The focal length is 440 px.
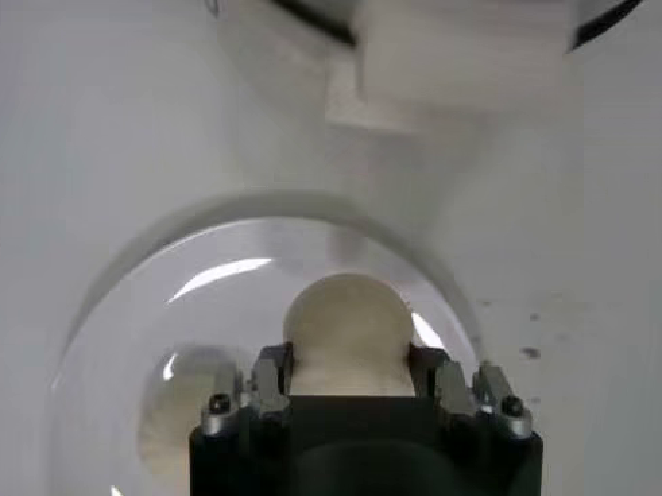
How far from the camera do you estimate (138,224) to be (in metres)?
0.331

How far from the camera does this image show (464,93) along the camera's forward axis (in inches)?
6.30

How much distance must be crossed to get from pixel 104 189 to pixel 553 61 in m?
0.303

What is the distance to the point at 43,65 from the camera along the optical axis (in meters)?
0.327

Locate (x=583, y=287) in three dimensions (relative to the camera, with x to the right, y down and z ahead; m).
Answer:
(0.214, 0.034, 0.373)

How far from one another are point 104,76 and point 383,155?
222 millimetres

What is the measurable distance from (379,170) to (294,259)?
100 millimetres

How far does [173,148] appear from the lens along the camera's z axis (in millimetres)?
336

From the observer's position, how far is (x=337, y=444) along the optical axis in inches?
5.23

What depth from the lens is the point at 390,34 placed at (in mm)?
151

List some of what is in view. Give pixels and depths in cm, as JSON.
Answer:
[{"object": "plate", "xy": [124, 310], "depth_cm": 30.9}]

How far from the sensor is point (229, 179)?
0.340 meters

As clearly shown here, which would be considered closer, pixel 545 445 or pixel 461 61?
pixel 461 61

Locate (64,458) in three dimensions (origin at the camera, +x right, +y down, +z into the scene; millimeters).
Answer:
(-187, 148, 306)

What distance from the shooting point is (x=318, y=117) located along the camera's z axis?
0.350m

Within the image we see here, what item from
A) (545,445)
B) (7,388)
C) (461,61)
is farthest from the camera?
(545,445)

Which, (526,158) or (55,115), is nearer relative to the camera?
(55,115)

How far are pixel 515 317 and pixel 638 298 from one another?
113 mm
